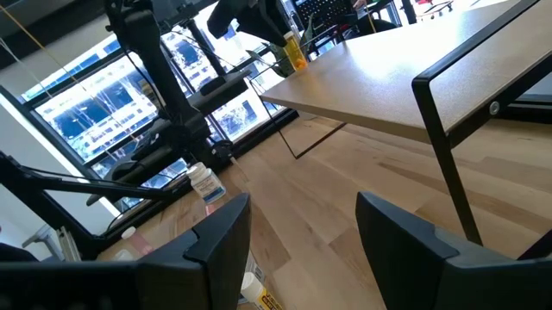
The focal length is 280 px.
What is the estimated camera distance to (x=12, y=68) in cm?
266.4

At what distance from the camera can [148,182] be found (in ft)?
3.466

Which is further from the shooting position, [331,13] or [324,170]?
[331,13]

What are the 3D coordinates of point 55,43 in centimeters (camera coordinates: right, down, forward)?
(-225.3, -110.8, 275.1)

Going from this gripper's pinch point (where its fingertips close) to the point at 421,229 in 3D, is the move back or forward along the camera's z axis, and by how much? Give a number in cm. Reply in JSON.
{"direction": "back", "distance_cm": 3.6}

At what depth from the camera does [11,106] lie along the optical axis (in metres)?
2.656

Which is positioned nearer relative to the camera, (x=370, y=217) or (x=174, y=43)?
(x=370, y=217)

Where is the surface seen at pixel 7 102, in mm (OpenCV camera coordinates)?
(-2617, -501, 2638)

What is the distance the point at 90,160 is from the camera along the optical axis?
3068 millimetres

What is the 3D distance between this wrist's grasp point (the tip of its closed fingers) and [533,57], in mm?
168

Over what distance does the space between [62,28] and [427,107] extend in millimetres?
3657

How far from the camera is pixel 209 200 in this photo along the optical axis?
601 millimetres

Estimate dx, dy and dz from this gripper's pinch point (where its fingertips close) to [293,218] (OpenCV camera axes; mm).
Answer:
(7, 74, 295)

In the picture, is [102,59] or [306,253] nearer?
[306,253]

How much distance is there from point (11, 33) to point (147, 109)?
4.310 ft

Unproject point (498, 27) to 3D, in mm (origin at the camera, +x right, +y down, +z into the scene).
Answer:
(113, -66, 144)

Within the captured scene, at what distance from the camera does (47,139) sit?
2.863 metres

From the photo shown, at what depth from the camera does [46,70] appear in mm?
2768

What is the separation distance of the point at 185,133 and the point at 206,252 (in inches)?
25.76

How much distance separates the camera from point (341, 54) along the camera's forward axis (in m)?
0.436

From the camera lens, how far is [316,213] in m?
0.388

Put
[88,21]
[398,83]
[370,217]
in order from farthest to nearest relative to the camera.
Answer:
[88,21] → [398,83] → [370,217]

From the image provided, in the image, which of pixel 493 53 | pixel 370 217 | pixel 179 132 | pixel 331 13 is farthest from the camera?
pixel 331 13

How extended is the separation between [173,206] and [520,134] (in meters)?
0.687

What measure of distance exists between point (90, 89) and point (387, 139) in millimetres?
3399

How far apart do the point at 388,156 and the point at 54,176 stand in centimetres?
72.1

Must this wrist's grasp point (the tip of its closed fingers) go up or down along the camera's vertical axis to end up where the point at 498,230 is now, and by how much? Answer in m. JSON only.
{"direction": "down", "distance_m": 0.048}
